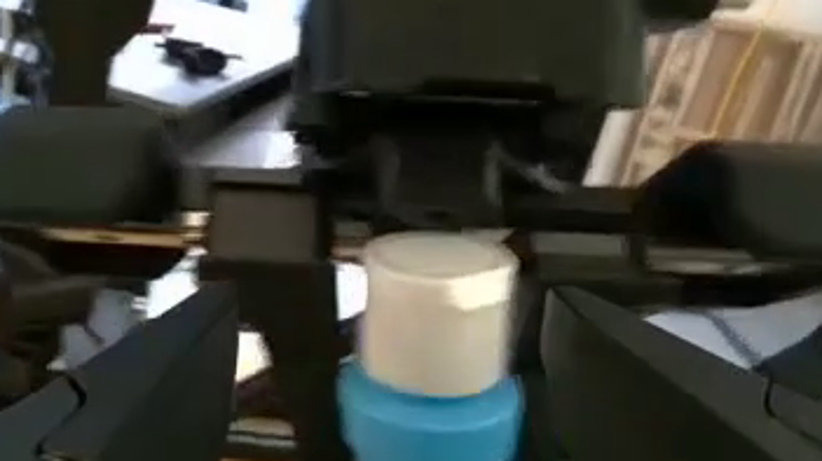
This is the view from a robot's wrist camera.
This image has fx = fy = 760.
Width of the white cap at (434, 333) please.
About 1.0 inches
what depth is the small blue paint bottle at (429, 389) at
About 5.1 inches
